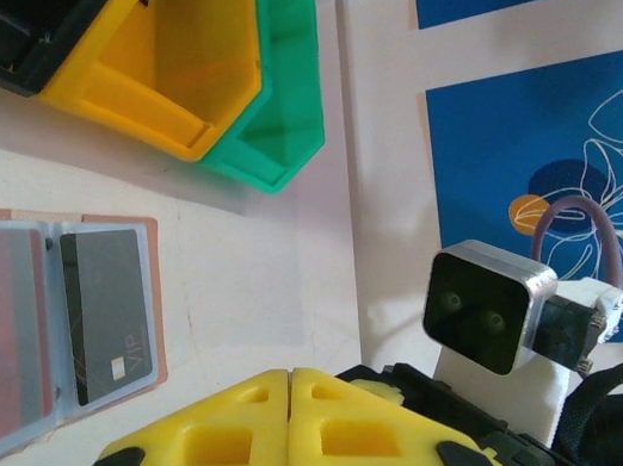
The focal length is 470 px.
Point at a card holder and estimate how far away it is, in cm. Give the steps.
Pixel: (28, 339)
Endpoints: (28, 222), (28, 441)
Size in pixels = 441 - 222 = 219 px
True size: about 9.5 cm
Depth = focal length * true size / size in pixels = 470 * 9.5 / 219 = 20.4 cm
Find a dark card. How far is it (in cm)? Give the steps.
Pixel: (103, 261)
Endpoints: (99, 232), (117, 389)
Size in pixels = sqrt((117 - 99)^2 + (389 - 232)^2) = 158 px
True size: about 8.5 cm
Depth = focal length * true size / size in pixels = 470 * 8.5 / 158 = 25.3 cm
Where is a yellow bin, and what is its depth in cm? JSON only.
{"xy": [164, 70], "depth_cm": 31.8}
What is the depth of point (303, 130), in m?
0.408
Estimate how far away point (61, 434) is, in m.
0.228
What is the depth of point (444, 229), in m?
0.753
